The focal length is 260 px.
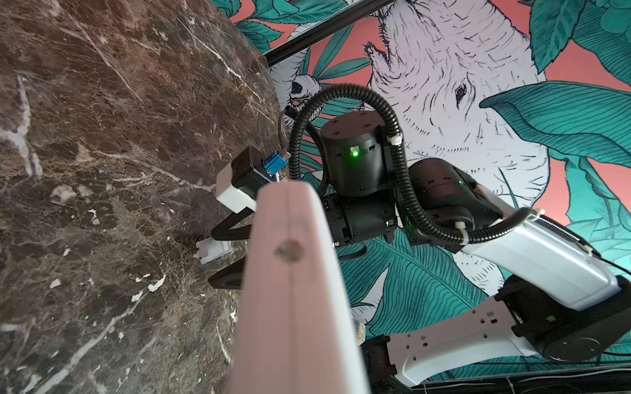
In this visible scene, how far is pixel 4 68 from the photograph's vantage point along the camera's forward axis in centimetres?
15.9

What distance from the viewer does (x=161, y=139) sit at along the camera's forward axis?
0.283m

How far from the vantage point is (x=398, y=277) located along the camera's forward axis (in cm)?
79.4

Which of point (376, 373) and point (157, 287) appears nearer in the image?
point (157, 287)

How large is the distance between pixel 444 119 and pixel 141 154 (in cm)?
73.1

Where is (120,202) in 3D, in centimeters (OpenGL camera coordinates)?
(-17.2, -0.5, -21.8)

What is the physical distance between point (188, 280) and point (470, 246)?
0.284 m

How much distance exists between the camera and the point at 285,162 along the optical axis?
22.6cm

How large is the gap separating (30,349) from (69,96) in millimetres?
174

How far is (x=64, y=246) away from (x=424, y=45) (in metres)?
0.856

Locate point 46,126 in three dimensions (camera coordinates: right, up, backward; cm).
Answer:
(-20.0, 4.9, -17.6)

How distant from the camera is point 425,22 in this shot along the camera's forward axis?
0.742m

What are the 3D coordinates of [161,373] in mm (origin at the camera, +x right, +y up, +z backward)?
(-131, -139, -216)

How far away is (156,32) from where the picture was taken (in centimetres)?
32.2

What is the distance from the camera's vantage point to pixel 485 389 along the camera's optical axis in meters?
0.724

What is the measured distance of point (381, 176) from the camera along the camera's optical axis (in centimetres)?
24.9

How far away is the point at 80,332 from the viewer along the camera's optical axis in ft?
0.551

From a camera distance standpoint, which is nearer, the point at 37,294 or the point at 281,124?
the point at 37,294

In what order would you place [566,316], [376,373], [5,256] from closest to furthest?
[5,256]
[566,316]
[376,373]

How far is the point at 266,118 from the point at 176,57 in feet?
0.938

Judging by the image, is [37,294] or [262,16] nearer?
[37,294]

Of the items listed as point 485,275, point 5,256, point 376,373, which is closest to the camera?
point 5,256

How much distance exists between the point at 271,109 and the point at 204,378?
578 mm
